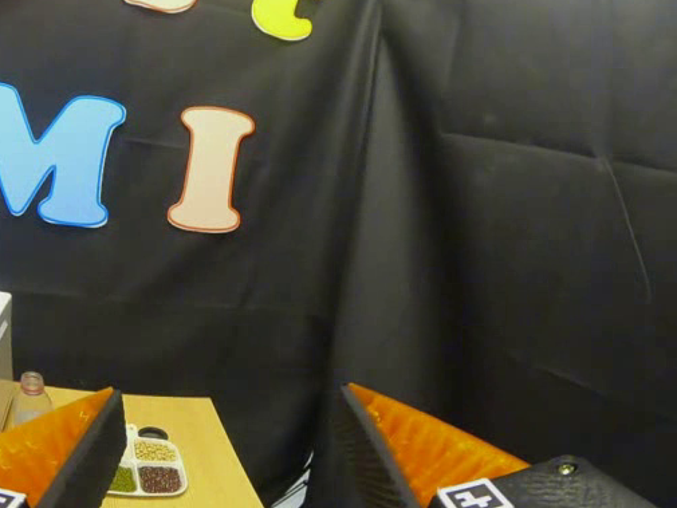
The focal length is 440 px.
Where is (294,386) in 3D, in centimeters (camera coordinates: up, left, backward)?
(-40.6, 10.3, -110.9)

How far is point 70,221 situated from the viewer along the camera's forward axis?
0.72m

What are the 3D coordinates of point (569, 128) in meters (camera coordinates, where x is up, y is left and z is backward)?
(0.212, -0.389, -0.603)

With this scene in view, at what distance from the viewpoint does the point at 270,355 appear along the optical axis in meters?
1.05

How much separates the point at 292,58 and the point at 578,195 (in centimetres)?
72.2

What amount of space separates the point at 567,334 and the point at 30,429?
67.6 centimetres

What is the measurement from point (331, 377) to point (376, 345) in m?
0.14

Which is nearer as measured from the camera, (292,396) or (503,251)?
(503,251)

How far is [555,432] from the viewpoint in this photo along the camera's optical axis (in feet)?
1.90

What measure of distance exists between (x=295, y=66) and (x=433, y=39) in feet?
1.10

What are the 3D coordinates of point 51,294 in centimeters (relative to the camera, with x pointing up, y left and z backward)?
(-10.5, 56.5, -71.9)

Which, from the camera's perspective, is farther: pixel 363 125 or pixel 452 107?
pixel 363 125

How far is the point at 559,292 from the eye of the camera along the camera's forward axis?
23.98 inches

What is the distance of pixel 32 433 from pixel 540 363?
68.7cm

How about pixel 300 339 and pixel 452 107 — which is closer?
pixel 452 107

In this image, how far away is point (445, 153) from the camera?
2.576 ft

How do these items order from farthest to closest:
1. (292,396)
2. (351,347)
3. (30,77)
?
(292,396) > (351,347) > (30,77)

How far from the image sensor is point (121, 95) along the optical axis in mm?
715

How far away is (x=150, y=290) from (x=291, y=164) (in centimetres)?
45.7

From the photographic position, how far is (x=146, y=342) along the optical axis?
859 millimetres

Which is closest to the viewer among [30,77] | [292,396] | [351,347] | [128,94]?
[30,77]

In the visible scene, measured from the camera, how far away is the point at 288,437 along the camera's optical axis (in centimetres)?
114.0

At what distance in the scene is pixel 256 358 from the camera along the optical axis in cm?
102.6
